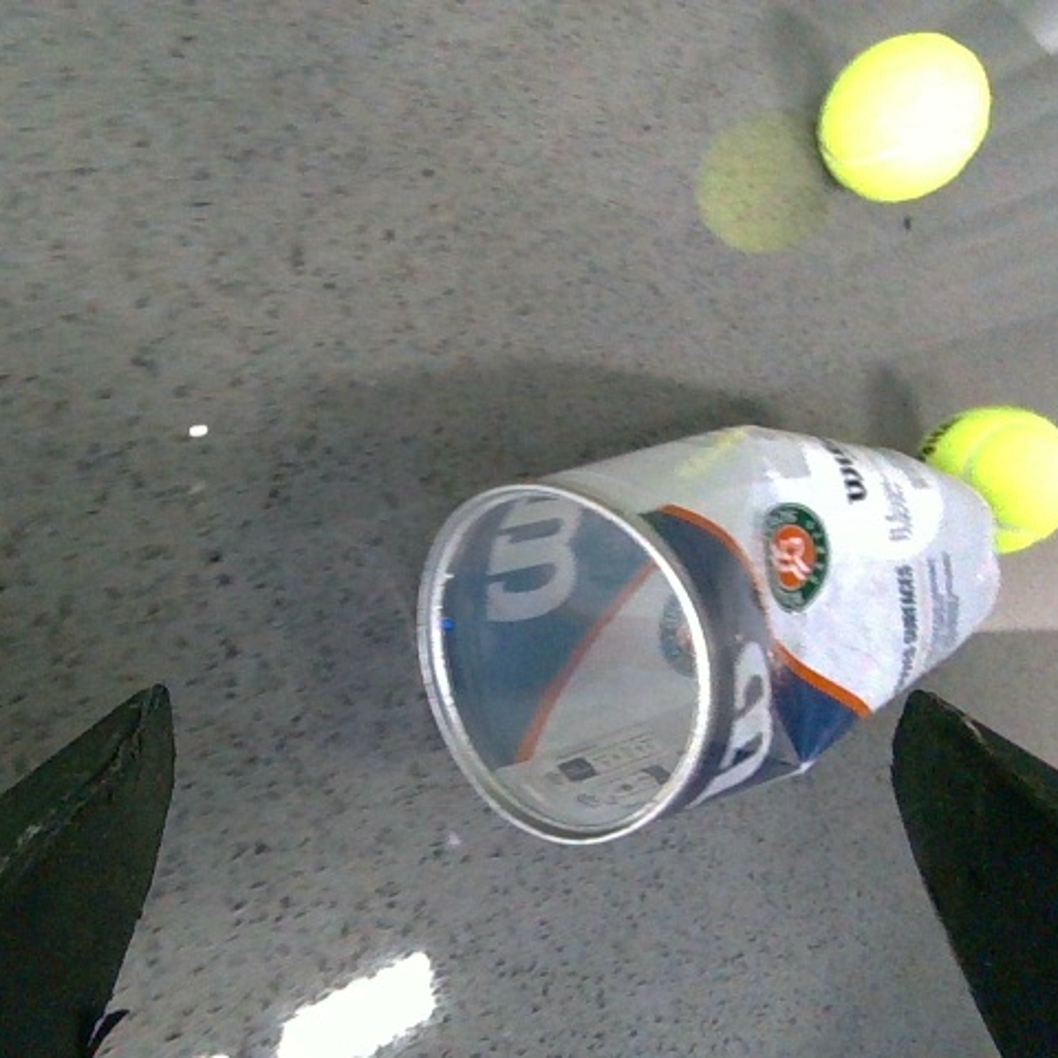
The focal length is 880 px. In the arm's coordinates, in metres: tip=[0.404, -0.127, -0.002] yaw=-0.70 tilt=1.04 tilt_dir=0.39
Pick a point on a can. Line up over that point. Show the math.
Can: pixel (821, 563)
Going straight down, the gripper lands at: (196, 774)
Offset right in the picture ~ 0.126 m
Offset up in the picture ~ 0.054 m
Picture right, in the arm's axes = (cos(yaw), sin(yaw)) = (cos(-0.70), sin(-0.70)) = (0.765, -0.644)
Picture up, in the arm's axes = (-sin(yaw), cos(yaw)) = (0.644, 0.765)
Move = offset right * picture right + offset up * picture up = 0.126 * (0.765, -0.644) + 0.054 * (0.644, 0.765) = (0.131, -0.040) m
Goal = tip + move = (0.404, -0.127) + (0.131, -0.040) = (0.535, -0.167) m
Distance to move = sqrt(0.131**2 + (-0.040)**2) = 0.137 m
Lined up to begin with (within 0.02 m)? 0.137 >= 0.02, so no
